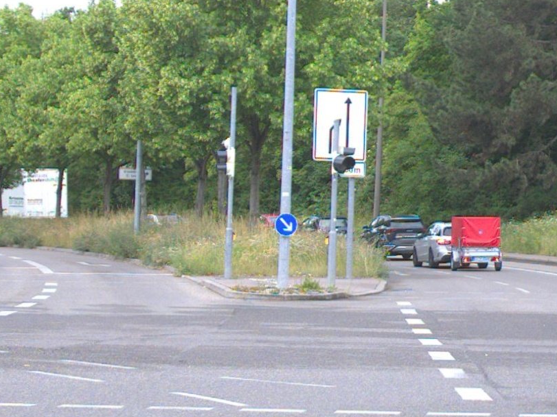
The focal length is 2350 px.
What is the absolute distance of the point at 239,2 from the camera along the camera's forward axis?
62.9 meters

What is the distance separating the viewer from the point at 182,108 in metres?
61.5

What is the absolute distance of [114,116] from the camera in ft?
262

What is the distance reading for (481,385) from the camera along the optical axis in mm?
21171

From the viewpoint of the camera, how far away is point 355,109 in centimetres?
5338

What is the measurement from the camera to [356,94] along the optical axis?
5339 cm

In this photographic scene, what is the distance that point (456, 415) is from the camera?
17794 millimetres

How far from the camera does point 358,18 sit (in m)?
62.5

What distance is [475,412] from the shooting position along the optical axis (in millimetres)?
18101
